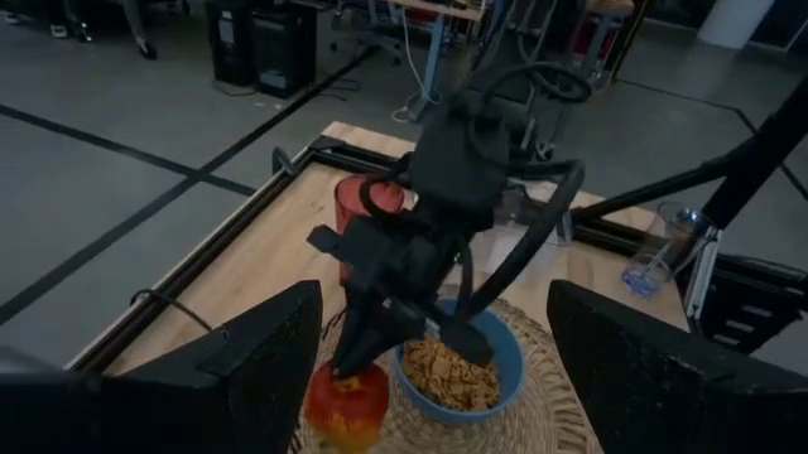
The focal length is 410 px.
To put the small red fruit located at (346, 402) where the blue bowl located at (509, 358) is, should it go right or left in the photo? right
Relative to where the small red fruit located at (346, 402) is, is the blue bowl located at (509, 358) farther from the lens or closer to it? farther
